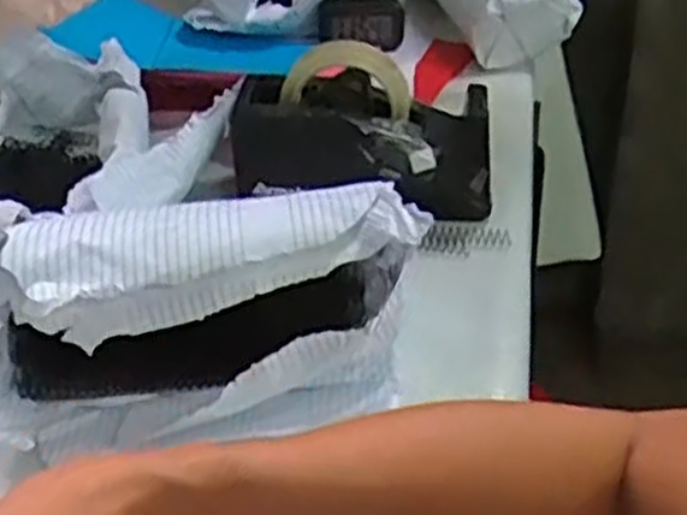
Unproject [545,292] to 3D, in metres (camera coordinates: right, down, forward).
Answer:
(0.307, 0.054, 1.421)

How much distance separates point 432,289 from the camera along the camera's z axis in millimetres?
673

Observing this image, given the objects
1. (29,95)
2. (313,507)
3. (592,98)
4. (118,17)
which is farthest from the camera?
(592,98)

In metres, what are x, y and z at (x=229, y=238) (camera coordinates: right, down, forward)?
(-0.065, -0.011, 0.538)

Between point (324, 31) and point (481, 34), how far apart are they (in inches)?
6.68

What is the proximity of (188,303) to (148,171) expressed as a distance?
0.18 m

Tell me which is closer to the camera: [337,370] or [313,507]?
[313,507]

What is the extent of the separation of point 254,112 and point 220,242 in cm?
21.5

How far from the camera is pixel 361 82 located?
2.429ft

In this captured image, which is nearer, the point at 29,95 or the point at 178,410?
the point at 178,410

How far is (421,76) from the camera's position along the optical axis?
991 millimetres

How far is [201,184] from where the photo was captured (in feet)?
2.73

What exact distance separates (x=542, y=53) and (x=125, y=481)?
2.630ft

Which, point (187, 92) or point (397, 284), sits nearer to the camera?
point (397, 284)

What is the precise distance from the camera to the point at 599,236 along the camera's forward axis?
53.14 inches

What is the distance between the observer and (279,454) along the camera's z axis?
1.061ft

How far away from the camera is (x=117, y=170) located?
0.67 metres

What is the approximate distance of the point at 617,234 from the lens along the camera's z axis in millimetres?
1353

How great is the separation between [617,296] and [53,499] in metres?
1.24

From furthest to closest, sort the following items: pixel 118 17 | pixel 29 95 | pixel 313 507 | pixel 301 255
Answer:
pixel 118 17 > pixel 29 95 > pixel 301 255 > pixel 313 507

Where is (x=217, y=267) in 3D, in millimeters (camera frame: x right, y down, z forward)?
(-71, 6, 532)

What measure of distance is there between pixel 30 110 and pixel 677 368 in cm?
104.4

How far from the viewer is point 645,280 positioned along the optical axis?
140.1 centimetres
